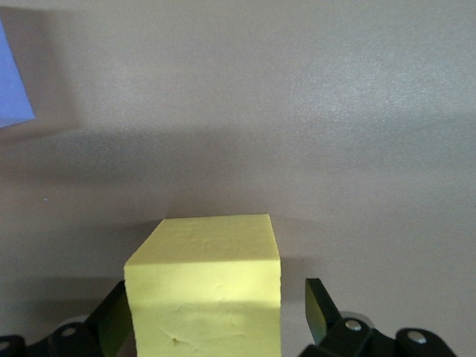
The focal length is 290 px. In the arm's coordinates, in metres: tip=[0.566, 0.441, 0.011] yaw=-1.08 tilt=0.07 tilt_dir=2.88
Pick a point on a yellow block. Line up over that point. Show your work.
Yellow block: at (204, 291)
Going straight down, the gripper lands at: (220, 284)
Offset right in the picture ≈ -0.001 m
Offset up in the picture ≈ 0.026 m (as if seen from straight overhead; perspective puts the point's pixel below the landing spot)
Picture right, in the arm's axes = (cos(yaw), sin(yaw)) = (cos(-1.08), sin(-1.08)) = (0.471, -0.882)
Picture up, in the arm's axes = (-sin(yaw), cos(yaw)) = (0.882, 0.471)
Move = offset right × picture right + offset up × picture up = -0.001 × (0.471, -0.882) + 0.026 × (0.882, 0.471) = (0.022, 0.013) m
New position = tip + move = (0.566, 0.441) + (0.022, 0.013) = (0.588, 0.454) m
Length of the move = √(0.022² + 0.013²) = 0.026 m
Lined up to begin with (within 0.02 m)? 0.026 ≥ 0.02, so no
